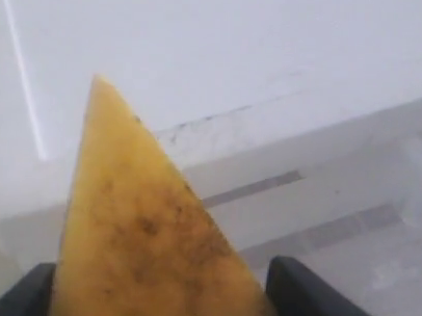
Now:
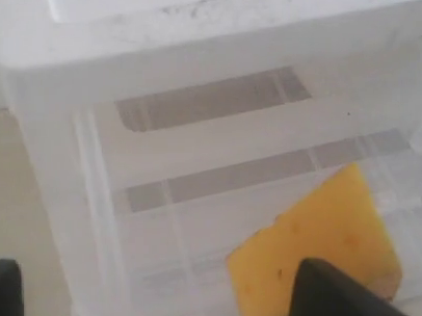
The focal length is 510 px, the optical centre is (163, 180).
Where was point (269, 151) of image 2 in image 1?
[262, 238]
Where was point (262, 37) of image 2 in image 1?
[240, 159]
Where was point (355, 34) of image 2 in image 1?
[331, 145]
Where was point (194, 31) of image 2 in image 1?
[174, 160]
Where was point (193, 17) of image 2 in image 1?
[173, 144]
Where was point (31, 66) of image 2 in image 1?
[18, 210]
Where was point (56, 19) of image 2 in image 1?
[41, 153]
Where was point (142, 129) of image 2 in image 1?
hidden
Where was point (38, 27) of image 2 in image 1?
[24, 166]
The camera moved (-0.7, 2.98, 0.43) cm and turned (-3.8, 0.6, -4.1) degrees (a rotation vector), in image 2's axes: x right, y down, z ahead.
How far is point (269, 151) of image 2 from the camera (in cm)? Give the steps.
In image 1: (262, 238)
Lens distortion: small
Corrected for the turn = (262, 238) rotated by (3.8, -0.6, 4.1) degrees = (253, 211)
Disparity in y = 211 - 151 = 60 px
Pixels from centre = 211 - 180 = 31 px
Depth = (focal length * move down - pixels from centre * move ahead) / disparity = (510 * 2.98 - 31 * 0.43) / 60 = (1519.8 - 13.33) / 60 = 1506.47 / 60 = 25.1 cm
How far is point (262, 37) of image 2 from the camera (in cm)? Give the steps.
In image 1: (240, 159)
Lens distortion: small
Corrected for the turn = (240, 159) rotated by (3.8, -0.6, 4.1) degrees = (237, 130)
Disparity in y = 130 - 37 = 93 px
Pixels from centre = 130 - 180 = -50 px
Depth = (focal length * move down - pixels from centre * move ahead) / disparity = (510 * 2.98 - (-50) * 0.43) / 93 = (1519.8 - (-21.5)) / 93 = 1541.3 / 93 = 16.6 cm
